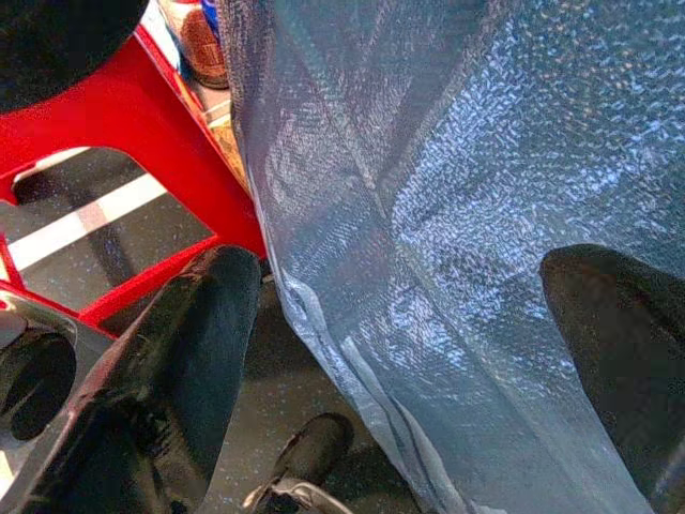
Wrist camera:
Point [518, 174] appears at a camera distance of 12.5 centimeters.
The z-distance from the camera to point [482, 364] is 18.3 centimeters.
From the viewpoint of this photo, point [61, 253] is 78.1 centimeters away.
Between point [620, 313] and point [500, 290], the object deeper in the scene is point [500, 290].
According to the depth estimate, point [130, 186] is 80.2 centimeters from the camera.
